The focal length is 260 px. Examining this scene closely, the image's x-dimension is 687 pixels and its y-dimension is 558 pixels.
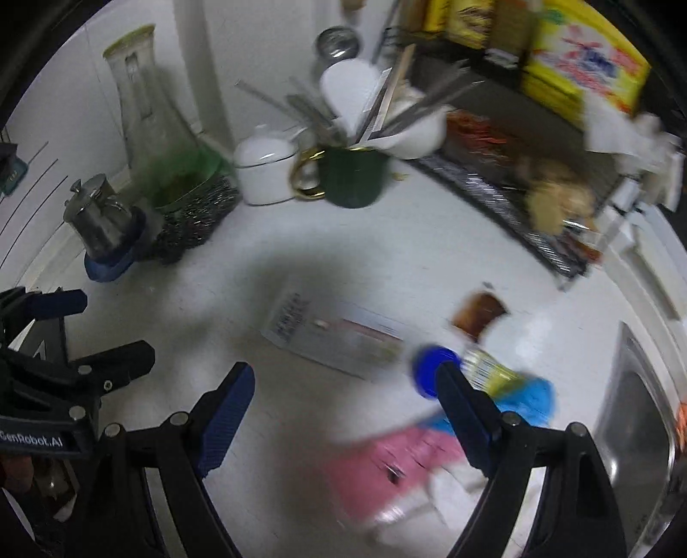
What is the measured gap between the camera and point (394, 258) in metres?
0.287

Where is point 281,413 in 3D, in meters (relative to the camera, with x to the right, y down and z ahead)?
(-0.055, 0.102, 0.200)

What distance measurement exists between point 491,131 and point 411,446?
43.1 centimetres

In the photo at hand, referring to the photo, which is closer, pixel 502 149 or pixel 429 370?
pixel 429 370

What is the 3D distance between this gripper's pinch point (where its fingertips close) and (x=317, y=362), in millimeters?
103

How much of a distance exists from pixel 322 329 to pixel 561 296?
327 millimetres

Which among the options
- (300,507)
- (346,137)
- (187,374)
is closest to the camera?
(300,507)

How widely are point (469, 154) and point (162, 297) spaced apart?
1.465ft

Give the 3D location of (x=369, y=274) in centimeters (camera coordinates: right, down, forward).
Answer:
(2.3, -1.9, 27.5)

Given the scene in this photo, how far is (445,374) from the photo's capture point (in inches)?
4.04

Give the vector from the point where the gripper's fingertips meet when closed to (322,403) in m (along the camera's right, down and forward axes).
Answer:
(-0.022, 0.057, 0.078)

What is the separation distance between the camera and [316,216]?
1.023 ft

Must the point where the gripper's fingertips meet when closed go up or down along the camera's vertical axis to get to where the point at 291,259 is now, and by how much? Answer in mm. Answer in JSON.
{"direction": "up", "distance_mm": 72}

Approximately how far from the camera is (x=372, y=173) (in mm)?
289

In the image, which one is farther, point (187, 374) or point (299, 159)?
point (299, 159)

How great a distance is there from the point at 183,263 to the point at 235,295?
9.1cm

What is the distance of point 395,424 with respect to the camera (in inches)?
7.90

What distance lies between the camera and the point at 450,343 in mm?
240

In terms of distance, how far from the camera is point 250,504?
0.155 m

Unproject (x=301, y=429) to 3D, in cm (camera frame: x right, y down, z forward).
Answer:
(-3.8, 11.4, 19.5)

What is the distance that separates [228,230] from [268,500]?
0.295 m

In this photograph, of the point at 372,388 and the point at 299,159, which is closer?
the point at 372,388

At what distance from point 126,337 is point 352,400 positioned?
10.11 inches

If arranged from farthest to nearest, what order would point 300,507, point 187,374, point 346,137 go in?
1. point 346,137
2. point 187,374
3. point 300,507

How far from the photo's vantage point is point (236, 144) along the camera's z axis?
1.047 feet

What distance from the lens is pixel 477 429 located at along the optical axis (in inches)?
2.79

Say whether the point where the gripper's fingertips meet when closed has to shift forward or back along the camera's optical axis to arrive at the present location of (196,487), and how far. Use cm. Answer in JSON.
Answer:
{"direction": "back", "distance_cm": 8.7}
